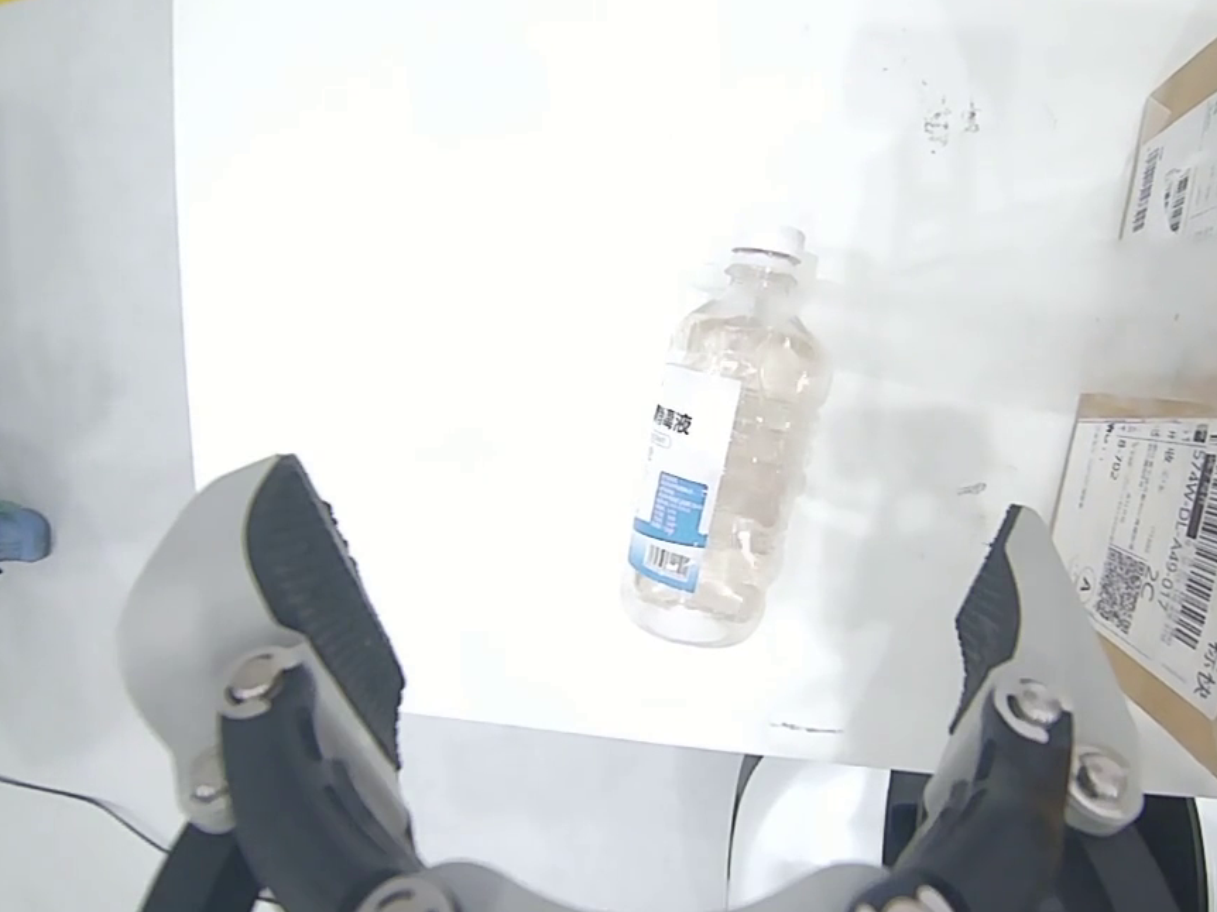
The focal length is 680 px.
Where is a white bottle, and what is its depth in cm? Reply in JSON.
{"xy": [746, 377], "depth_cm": 28.1}
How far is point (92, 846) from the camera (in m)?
1.240
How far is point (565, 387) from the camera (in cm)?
34.5
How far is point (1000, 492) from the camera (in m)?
0.317
